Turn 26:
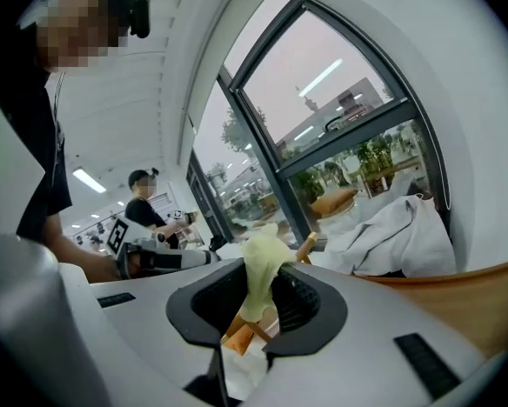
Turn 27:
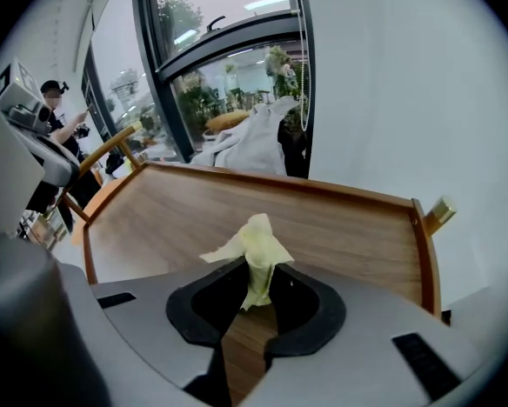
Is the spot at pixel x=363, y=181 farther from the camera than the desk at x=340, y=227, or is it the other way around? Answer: The spot at pixel x=363, y=181 is deeper.
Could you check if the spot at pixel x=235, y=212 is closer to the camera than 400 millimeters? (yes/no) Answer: yes
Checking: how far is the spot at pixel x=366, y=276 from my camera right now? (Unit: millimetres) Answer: About 85 millimeters.
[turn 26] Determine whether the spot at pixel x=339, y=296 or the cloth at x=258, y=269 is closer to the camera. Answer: The spot at pixel x=339, y=296, by the look of it.
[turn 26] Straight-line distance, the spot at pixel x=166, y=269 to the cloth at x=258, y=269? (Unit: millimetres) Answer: About 151 millimeters, straight-line.
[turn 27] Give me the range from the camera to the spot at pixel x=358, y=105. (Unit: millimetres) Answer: The depth is 178 millimeters.
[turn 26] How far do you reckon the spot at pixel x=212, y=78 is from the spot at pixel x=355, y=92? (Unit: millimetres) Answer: Straight line: 1192 millimeters.
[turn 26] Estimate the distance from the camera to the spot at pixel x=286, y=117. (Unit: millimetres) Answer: It's roughly 726 millimeters from the lens.
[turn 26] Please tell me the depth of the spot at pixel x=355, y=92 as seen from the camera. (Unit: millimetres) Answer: Around 391 millimeters.
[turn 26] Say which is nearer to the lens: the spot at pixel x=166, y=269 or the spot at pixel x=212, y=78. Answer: The spot at pixel x=166, y=269, by the look of it.
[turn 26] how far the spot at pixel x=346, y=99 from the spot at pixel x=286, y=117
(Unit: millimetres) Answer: The distance is about 381 millimeters.
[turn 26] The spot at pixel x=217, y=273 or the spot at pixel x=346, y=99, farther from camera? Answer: The spot at pixel x=346, y=99, I'd say.
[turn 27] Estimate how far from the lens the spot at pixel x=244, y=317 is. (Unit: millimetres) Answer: I'd say 91 millimeters.
